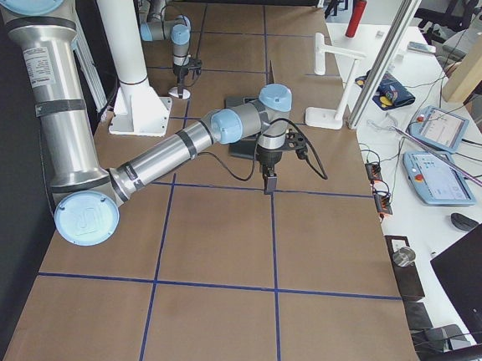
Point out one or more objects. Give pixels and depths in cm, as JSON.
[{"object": "navy space pattern pouch", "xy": [389, 93], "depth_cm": 172.3}, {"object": "orange black circuit board", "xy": [373, 170], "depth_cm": 138.0}, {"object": "red bottle", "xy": [357, 13], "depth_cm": 200.2}, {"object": "black desk mouse", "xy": [462, 221], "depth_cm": 124.7}, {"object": "black box on desk", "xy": [403, 256], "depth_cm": 108.2}, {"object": "aluminium frame post", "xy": [406, 14], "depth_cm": 101.6}]
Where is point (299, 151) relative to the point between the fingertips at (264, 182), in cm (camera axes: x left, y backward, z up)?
-6.9, 13.7, 7.7
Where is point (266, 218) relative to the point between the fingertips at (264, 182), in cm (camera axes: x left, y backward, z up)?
-3.9, -19.7, -12.7
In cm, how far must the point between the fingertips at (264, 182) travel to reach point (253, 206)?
24.3
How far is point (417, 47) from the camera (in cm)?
204.5
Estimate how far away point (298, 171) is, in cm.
129.6
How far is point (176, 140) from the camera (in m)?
0.794
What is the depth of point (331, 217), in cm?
117.0
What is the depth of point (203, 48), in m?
1.851
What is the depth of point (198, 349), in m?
0.910
